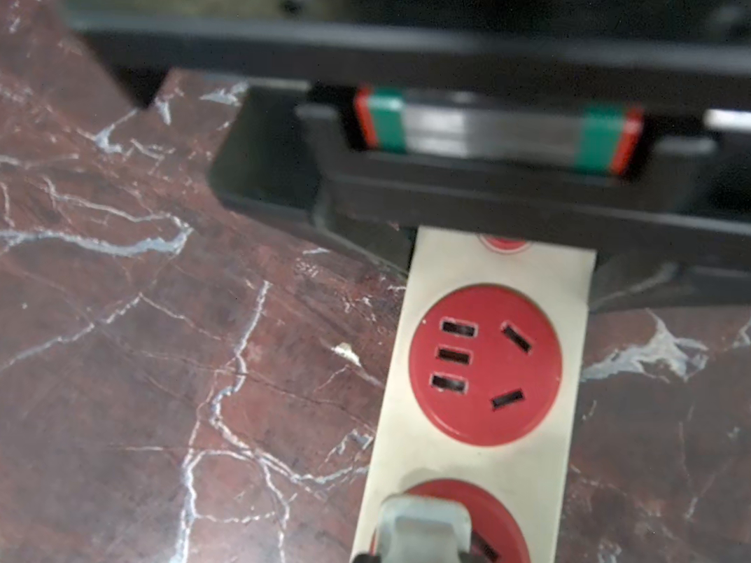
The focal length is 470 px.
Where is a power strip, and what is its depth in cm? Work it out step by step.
Location: (519, 470)
Endpoints: (376, 436), (567, 463)
Apparent size = √((567 - 376)² + (463 - 436)²) = 193 px
Real size ≈ 4.6 cm
Distance from the camera = focal length · real size / apparent size = 470 · 4.6 / 193 = 11.2 cm
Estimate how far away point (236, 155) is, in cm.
7.9
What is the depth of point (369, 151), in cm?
5.6
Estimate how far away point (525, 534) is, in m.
0.108
